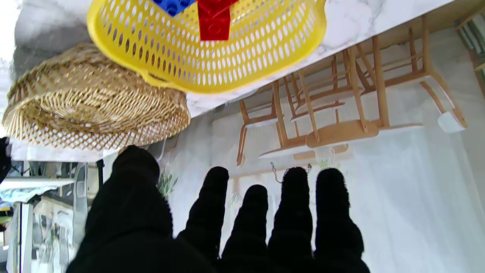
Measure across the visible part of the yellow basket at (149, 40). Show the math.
Physical size ≈ 18.8 cm
Edge pixels: (97, 46), (316, 46)
Apparent size = 316 − 97 = 219 px
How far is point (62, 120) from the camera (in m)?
0.404
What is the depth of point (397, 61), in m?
0.539
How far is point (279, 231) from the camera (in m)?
0.103
